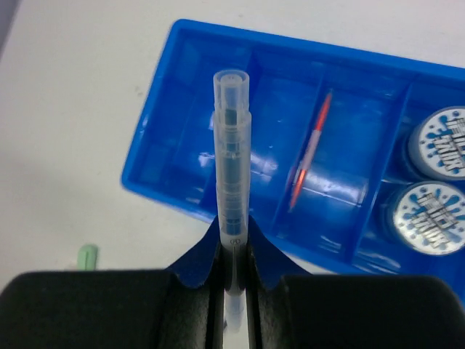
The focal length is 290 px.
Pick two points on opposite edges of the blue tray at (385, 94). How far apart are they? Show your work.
True span ≈ 19.4 cm
Edge pixels: (290, 252), (332, 46)
Span in the image = √((332 − 290)² + (252 − 46)²) = 210 px
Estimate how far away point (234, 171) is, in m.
0.086
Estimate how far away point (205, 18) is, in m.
0.396
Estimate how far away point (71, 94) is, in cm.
45.0
